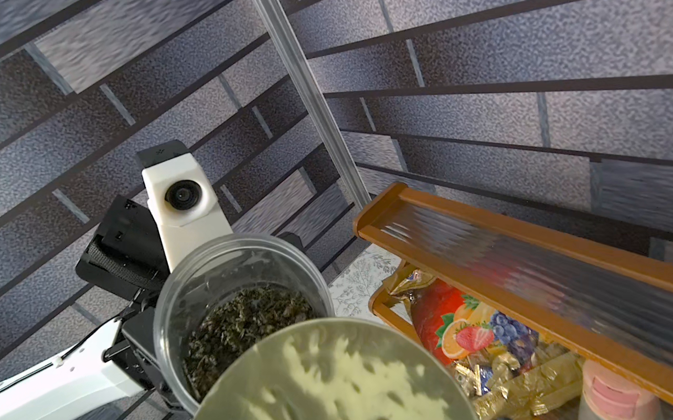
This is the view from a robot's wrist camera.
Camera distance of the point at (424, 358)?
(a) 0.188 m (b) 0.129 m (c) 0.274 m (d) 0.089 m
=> (d) 0.089 m
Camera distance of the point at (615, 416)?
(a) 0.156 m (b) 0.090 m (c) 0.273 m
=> (c) 0.273 m
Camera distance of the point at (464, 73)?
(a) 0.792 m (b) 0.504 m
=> (b) 0.504 m
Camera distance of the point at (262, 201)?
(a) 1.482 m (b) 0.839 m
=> (b) 0.839 m
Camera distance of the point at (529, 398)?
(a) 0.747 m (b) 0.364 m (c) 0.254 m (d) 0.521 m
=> (b) 0.364 m
